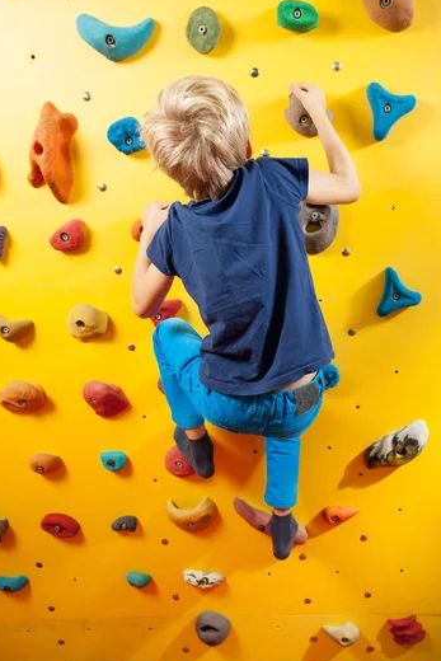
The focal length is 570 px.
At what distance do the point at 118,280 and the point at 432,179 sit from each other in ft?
2.37

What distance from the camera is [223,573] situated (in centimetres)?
155

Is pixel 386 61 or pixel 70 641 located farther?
pixel 70 641

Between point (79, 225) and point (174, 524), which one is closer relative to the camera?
point (79, 225)

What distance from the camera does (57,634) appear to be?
5.46ft

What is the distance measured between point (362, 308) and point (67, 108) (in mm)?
785

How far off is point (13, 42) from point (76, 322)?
618mm

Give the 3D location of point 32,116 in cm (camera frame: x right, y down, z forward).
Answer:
(-41, -47, 124)

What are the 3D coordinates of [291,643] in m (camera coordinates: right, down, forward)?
(0.20, 0.87, 1.60)

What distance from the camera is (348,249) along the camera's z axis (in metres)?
1.27

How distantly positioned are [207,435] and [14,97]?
2.86ft

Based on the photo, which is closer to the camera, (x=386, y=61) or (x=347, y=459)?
(x=386, y=61)

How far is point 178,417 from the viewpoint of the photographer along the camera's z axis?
129 cm

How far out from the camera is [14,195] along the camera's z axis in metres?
1.30

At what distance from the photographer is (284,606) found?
5.13 ft

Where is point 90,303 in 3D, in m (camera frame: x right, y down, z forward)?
(-0.31, -0.06, 1.35)

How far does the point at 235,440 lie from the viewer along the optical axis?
1423 mm

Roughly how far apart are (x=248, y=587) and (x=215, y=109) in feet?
4.05

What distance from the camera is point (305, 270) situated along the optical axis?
1019 mm

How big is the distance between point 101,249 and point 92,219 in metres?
0.07

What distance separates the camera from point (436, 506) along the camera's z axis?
1451 millimetres
